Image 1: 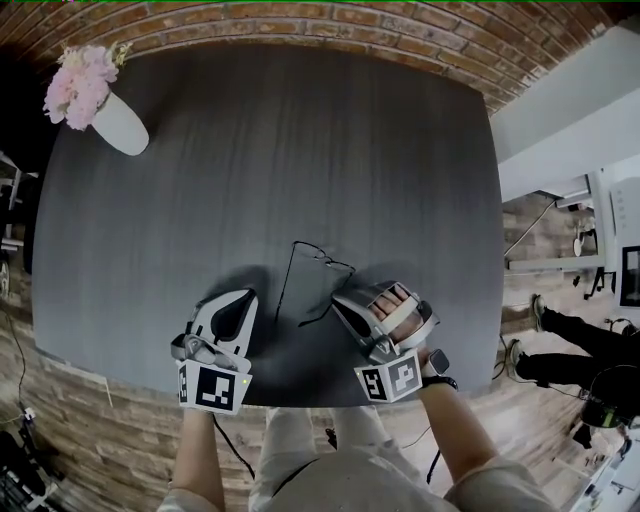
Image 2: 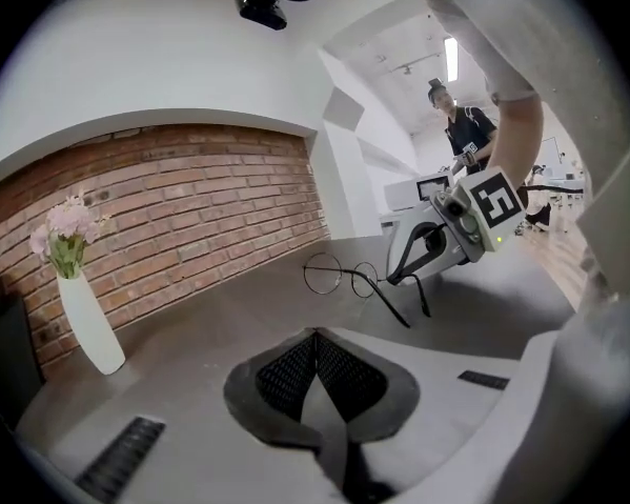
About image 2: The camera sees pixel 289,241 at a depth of 85.5 cm.
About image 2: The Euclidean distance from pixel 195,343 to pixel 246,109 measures 86.2 cm.
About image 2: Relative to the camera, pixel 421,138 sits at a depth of 314.2 cm.
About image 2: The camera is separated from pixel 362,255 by 44.2 cm.
